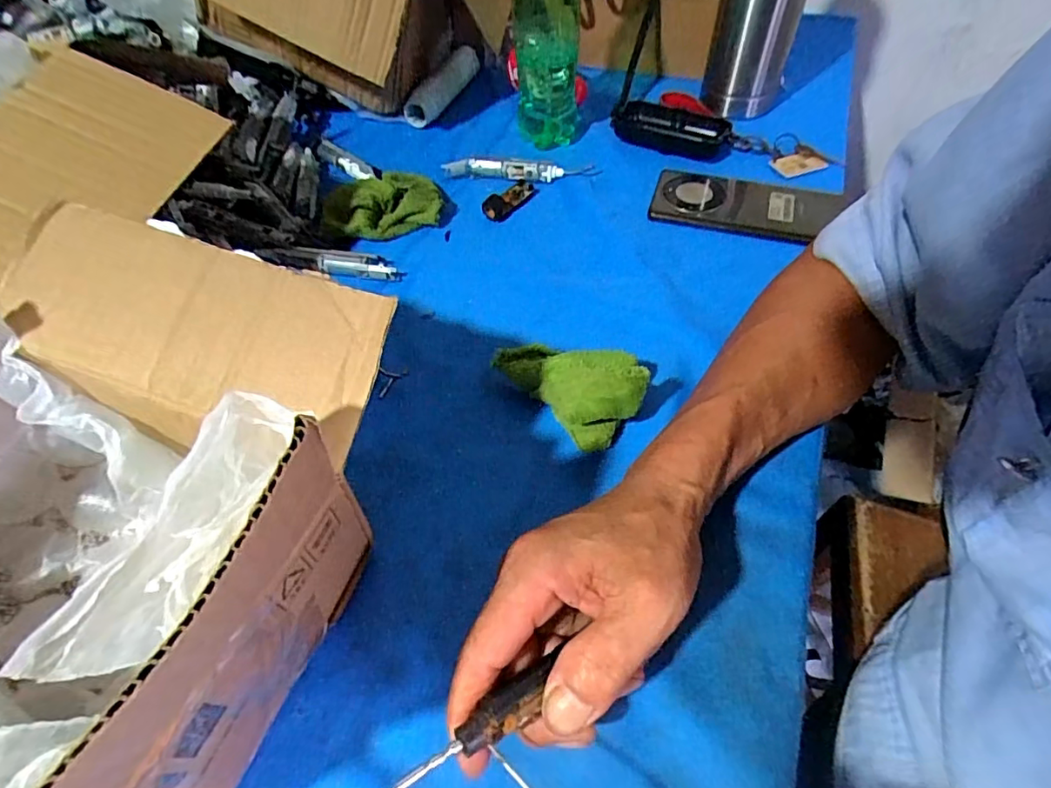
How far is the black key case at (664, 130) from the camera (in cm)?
55.6
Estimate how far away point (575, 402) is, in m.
0.327
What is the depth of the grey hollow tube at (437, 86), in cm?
62.4
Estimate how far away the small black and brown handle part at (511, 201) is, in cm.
50.5
